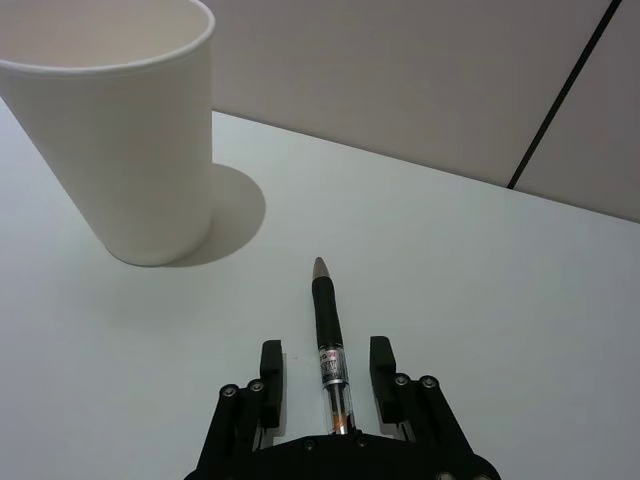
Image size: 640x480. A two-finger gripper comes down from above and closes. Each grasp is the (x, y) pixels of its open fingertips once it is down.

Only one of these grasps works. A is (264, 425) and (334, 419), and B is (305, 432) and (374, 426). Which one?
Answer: B

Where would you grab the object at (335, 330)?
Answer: [[292, 335], [358, 331]]

